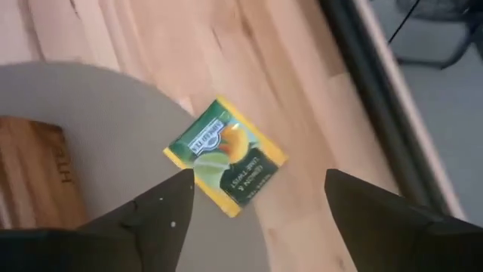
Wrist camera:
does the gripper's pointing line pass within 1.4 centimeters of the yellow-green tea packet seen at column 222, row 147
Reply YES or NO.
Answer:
NO
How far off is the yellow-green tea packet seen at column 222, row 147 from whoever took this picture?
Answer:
about 20 centimeters
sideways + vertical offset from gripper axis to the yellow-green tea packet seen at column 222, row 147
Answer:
left 3 centimeters, down 2 centimeters
